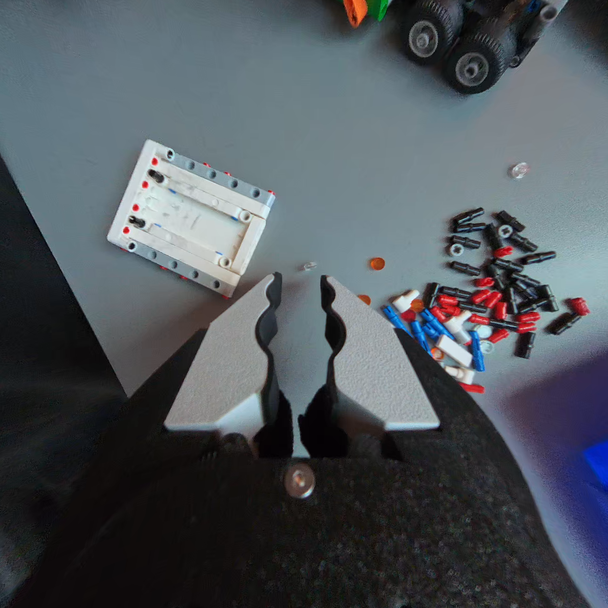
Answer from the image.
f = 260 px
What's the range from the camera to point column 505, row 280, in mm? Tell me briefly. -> The distance between the lens and point column 505, row 280 is 153 mm.
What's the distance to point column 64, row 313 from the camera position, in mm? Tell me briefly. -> Point column 64, row 313 appears at a camera distance of 184 mm.
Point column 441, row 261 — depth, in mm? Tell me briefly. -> The distance between the lens and point column 441, row 261 is 158 mm.
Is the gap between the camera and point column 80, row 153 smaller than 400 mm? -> Yep.
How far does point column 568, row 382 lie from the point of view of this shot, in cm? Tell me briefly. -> Along the camera's viewing axis, point column 568, row 382 is 14.9 cm out.
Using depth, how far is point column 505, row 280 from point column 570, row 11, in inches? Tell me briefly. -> Point column 570, row 11 lies at a distance from point column 505, row 280 of about 6.3 in.
